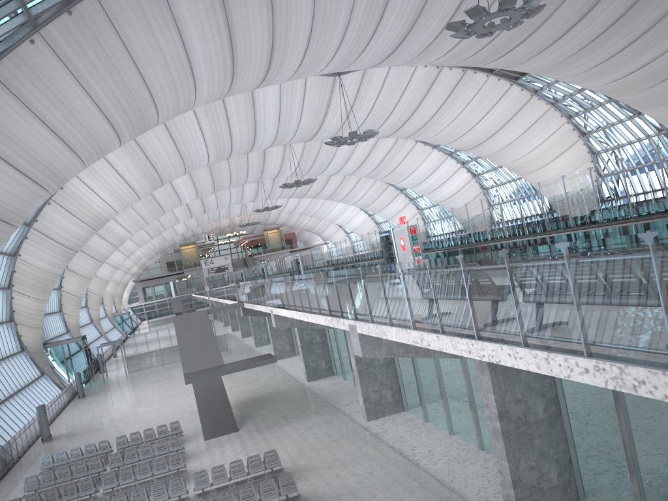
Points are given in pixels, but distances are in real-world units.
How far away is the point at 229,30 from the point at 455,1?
11.5m

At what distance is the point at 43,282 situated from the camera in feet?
137

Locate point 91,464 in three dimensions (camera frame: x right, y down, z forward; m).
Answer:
(-8.86, 7.79, 21.10)

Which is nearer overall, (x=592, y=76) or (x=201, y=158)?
(x=592, y=76)

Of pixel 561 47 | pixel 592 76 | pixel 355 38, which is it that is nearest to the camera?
pixel 355 38

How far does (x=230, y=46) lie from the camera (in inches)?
1018

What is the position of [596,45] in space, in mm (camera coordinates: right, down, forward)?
(15306, -11922, 33723)

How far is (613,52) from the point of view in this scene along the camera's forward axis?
34.2 m

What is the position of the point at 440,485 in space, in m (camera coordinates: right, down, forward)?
(2.75, 6.07, 14.92)

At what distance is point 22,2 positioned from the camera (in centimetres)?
1826

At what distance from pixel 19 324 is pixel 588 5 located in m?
41.1

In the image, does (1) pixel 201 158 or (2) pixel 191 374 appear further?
(1) pixel 201 158

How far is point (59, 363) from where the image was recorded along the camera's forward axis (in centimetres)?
4610

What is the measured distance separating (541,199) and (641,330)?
1123cm

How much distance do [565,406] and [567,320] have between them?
334 inches

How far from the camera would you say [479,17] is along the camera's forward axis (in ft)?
72.4

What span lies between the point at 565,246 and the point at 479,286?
1.67 metres

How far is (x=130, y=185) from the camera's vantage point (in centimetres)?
4240

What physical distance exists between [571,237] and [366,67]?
2567cm

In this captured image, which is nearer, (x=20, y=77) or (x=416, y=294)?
(x=416, y=294)

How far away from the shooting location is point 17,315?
1588 inches

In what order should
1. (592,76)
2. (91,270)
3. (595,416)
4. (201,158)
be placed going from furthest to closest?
1. (91,270)
2. (201,158)
3. (592,76)
4. (595,416)

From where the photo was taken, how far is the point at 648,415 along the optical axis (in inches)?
415
